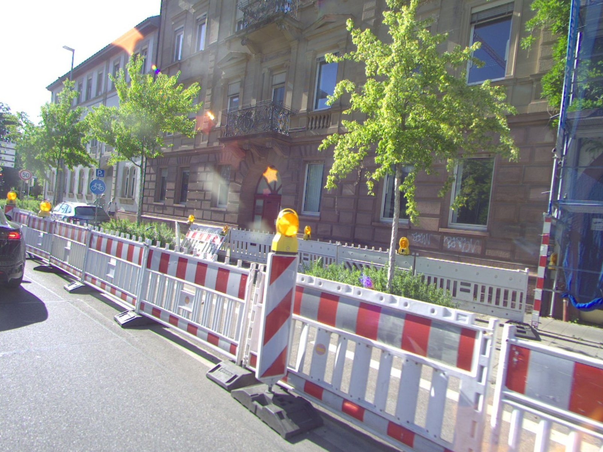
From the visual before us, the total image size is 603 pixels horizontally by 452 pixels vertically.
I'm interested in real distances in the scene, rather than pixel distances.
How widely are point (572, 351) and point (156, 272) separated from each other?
6.42 metres

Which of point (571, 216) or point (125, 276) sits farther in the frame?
point (571, 216)

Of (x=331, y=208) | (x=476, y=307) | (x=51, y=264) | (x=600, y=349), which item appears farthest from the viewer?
(x=331, y=208)

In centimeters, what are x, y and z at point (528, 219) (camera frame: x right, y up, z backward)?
(518, 16, -849)

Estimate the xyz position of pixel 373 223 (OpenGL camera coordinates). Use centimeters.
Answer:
(217, 7, -1124)

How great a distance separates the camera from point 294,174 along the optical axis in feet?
44.6

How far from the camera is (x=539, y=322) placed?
6.86 metres

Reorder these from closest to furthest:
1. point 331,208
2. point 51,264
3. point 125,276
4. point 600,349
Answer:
point 125,276, point 600,349, point 51,264, point 331,208

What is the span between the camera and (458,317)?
7423 millimetres

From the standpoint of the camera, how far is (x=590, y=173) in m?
7.86

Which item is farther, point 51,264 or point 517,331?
point 51,264

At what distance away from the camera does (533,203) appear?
8469 millimetres

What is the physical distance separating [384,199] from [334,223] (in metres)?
1.85

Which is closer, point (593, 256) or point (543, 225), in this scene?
point (593, 256)

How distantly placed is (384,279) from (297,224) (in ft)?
21.9

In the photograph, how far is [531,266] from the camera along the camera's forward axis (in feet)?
27.6

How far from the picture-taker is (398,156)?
603 cm

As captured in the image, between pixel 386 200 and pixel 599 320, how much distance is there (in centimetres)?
582

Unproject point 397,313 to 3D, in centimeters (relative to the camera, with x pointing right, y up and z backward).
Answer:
(161, -143, -623)

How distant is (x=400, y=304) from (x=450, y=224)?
14.9ft

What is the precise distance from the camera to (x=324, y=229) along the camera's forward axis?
12.5 meters

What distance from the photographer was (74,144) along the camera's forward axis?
2080 centimetres

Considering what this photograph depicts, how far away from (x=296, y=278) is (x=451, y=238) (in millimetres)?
7477
